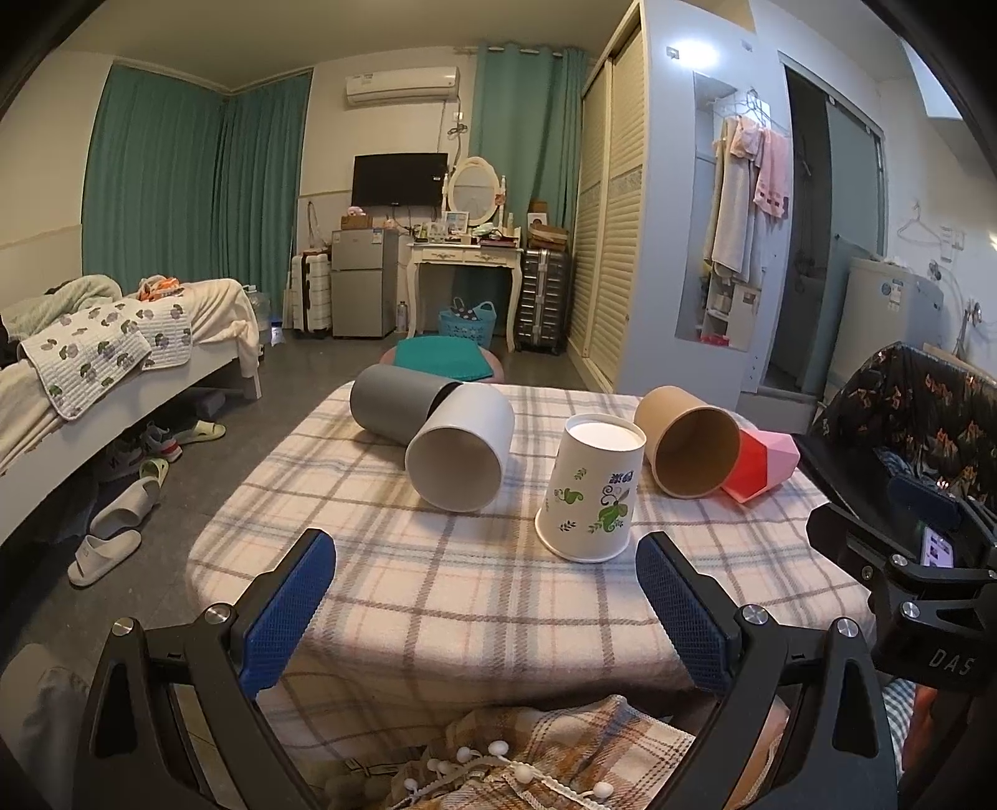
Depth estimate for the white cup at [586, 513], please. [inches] approx. 8.9 inches
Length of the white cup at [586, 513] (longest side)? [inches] approx. 4.0 inches
